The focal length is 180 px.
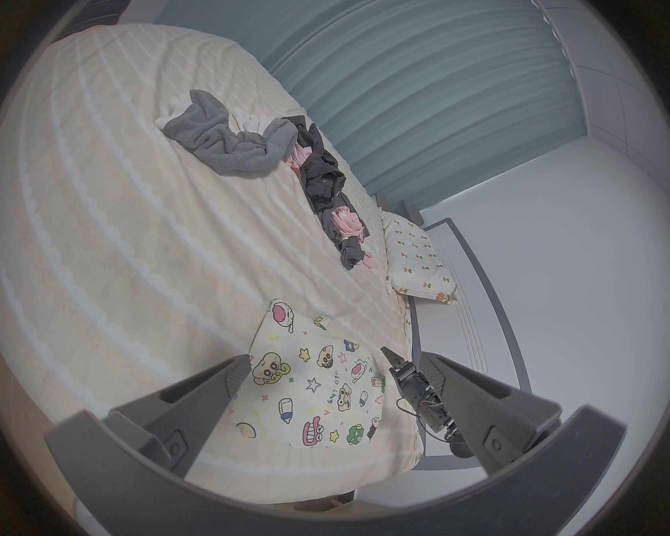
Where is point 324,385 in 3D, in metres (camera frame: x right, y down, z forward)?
(-0.015, 0.187, 0.257)

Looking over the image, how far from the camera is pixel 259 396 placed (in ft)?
0.60

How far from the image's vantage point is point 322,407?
0.24 metres

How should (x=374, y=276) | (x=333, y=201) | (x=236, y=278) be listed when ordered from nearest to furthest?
(x=236, y=278) < (x=333, y=201) < (x=374, y=276)

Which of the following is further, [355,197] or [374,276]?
[355,197]

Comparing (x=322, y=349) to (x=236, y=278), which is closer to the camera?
(x=236, y=278)

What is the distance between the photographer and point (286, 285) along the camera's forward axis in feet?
1.09

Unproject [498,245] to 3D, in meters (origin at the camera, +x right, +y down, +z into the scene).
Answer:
(0.967, -0.134, 0.828)

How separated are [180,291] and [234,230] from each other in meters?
0.14

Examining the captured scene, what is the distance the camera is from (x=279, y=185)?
42.6cm

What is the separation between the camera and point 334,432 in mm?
237

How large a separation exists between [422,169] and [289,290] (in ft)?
5.07

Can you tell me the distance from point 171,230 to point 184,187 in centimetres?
7.8

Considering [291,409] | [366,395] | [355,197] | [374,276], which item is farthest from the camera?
[355,197]

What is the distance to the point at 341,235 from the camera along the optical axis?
52.7 centimetres

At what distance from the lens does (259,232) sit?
320mm

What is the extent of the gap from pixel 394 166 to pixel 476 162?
733mm

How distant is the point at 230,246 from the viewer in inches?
10.29

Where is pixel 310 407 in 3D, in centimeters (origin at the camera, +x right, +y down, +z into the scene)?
(-3.4, 20.6, 22.6)

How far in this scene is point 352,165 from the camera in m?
1.36

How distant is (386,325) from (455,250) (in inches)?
30.13

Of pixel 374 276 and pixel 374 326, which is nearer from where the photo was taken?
pixel 374 326

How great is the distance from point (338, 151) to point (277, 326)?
4.764 ft
